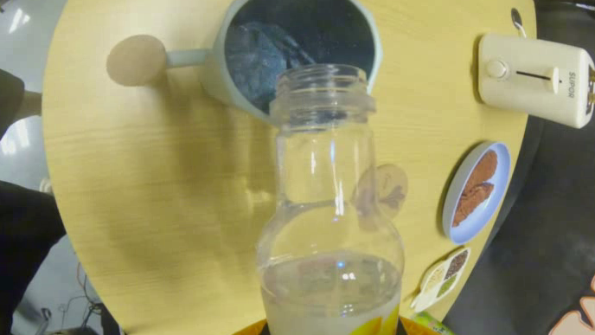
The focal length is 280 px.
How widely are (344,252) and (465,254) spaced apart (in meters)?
0.532

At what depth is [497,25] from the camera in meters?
0.322

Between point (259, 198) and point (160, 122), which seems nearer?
point (160, 122)

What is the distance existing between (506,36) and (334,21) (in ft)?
1.070

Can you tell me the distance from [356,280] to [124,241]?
0.217 meters

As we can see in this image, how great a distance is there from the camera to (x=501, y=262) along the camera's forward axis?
2.100 feet

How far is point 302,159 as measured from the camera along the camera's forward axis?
0.098 meters

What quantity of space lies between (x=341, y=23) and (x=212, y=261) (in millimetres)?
249

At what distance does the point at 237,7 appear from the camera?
0.335ft

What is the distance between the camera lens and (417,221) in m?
0.381

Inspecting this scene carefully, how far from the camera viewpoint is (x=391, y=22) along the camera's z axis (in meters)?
0.254

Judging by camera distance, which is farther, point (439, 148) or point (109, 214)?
point (439, 148)

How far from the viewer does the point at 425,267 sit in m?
0.440

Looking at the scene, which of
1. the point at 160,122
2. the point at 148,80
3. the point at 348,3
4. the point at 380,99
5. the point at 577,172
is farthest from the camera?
the point at 577,172

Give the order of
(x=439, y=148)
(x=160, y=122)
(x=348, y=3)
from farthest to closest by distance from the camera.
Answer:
(x=439, y=148)
(x=160, y=122)
(x=348, y=3)

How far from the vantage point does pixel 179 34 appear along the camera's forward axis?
0.592 ft

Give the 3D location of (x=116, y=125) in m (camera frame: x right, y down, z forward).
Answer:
(-0.139, -0.042, 0.183)

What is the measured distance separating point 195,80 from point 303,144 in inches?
5.78

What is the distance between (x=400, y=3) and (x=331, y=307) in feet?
1.075

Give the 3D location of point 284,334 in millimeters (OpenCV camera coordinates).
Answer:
(-8, 75, 94)

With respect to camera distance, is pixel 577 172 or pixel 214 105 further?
pixel 577 172

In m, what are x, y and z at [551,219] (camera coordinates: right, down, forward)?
(0.690, 0.130, 0.532)

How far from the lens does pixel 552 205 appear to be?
540 millimetres
